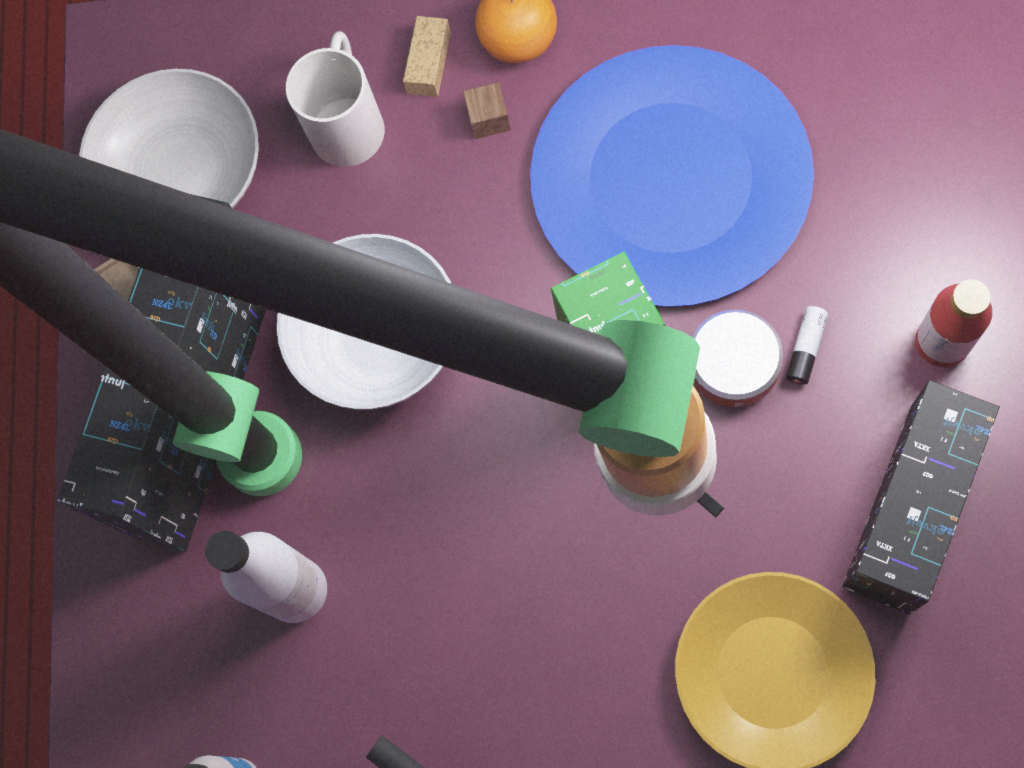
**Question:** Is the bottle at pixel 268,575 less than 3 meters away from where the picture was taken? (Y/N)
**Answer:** Y.

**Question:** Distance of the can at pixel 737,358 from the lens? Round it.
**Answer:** Looks like 1.3 meters.

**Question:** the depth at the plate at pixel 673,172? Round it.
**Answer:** It's 1.4 meters away.

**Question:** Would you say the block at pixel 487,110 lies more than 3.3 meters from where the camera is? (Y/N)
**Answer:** N.

